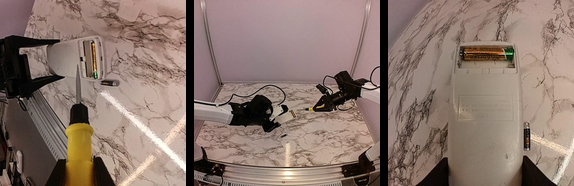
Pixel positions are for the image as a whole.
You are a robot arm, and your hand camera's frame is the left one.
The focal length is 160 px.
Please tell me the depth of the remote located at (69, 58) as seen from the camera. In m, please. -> 0.216 m.
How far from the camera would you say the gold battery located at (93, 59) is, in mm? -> 187 mm.
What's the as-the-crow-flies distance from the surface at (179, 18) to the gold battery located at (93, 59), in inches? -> 6.6 in.
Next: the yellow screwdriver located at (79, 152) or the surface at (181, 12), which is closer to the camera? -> The yellow screwdriver located at (79, 152).
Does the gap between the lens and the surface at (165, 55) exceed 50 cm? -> No.
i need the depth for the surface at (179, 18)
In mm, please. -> 214 mm.
